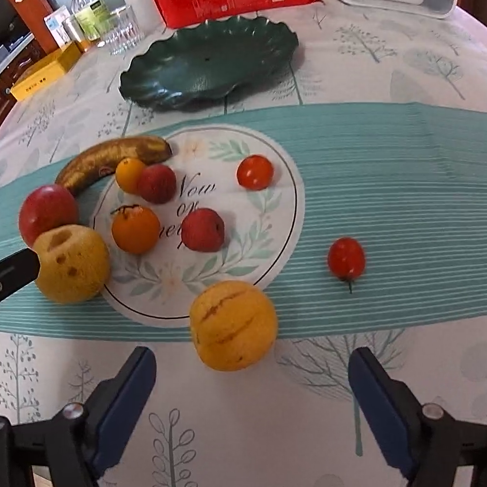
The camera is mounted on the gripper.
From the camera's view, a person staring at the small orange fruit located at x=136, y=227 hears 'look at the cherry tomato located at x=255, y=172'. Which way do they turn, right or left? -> right
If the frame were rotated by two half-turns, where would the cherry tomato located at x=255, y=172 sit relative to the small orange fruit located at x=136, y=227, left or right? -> right
